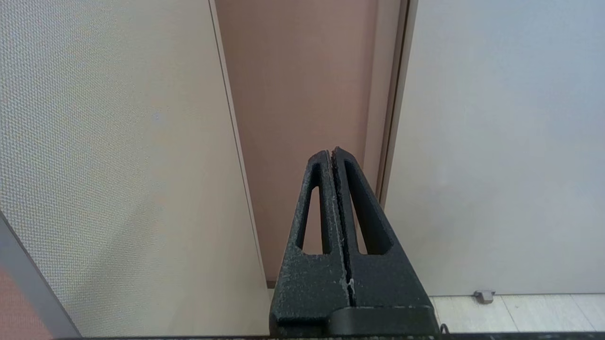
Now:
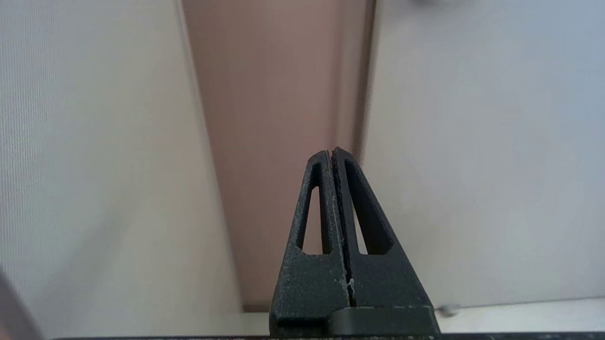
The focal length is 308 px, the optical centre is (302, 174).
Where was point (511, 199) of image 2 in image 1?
[565, 177]
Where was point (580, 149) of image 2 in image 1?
out of view
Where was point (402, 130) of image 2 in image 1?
[444, 94]
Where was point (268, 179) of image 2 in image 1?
[295, 149]
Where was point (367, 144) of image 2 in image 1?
[403, 110]
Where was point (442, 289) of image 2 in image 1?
[477, 274]
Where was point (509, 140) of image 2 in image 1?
[569, 107]
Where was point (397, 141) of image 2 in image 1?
[437, 107]
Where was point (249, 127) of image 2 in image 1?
[276, 92]
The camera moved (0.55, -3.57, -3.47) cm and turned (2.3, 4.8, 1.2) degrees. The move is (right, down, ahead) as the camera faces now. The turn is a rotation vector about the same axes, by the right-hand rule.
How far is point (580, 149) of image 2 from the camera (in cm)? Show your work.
Match in image 1: out of view, so can't triangulate
Depth: about 60.7 cm
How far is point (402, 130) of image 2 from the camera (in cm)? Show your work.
Match in image 1: (444, 94)
Lens distortion: small
Corrected for the turn = (444, 94) rotated by (-2.3, -4.8, -1.2) degrees = (411, 107)
Disparity in y = 107 - 130 = -23 px
Pixels from centre = 107 - 174 = -67 px
Depth = (focal length * move down - pixels from centre * move ahead) / disparity = (308 * (-3.57) - (-67) * (-3.47)) / (-23) = (-1099.56 - 232.49) / (-23) = -1332.05 / (-23) = 57.9 cm
